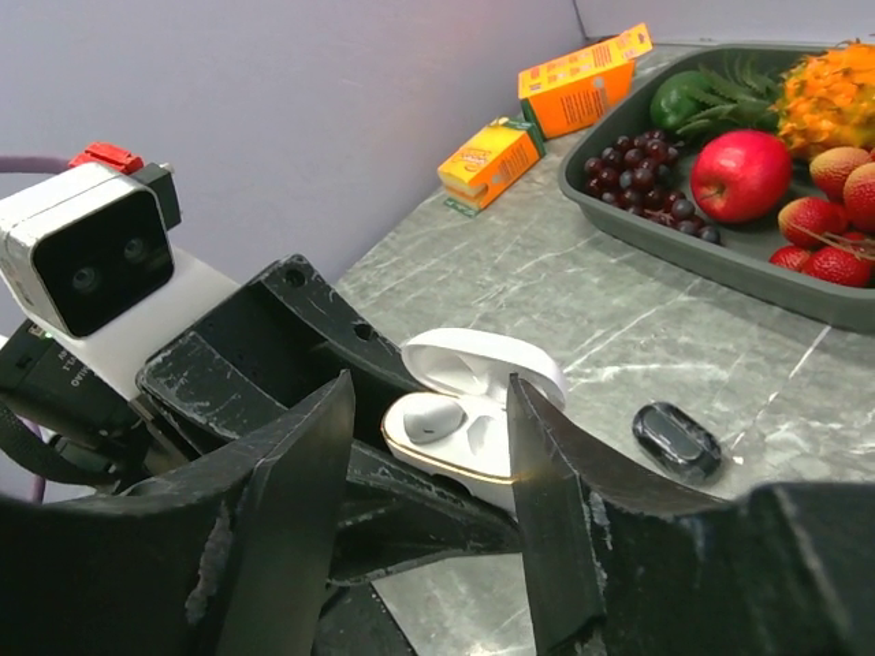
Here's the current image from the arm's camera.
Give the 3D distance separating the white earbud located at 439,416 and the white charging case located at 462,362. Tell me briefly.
They're about 18 mm apart.
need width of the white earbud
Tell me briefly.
Looks like 18 mm.
